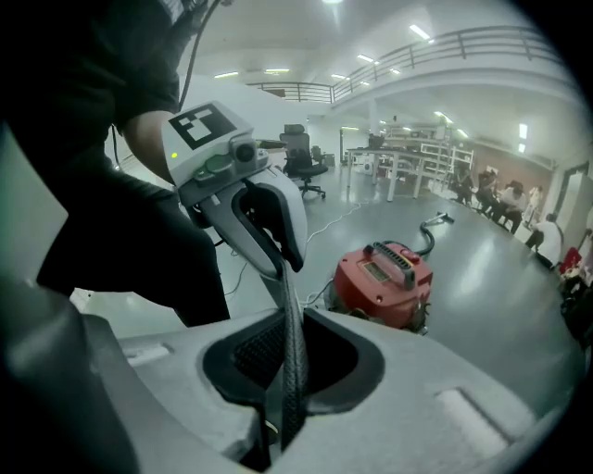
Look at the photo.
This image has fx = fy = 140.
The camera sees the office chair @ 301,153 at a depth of 86 inches.
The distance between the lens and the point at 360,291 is 10 inches.
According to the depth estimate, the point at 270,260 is 4 inches from the camera.
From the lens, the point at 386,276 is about 11 inches away.
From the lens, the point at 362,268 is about 12 inches away.
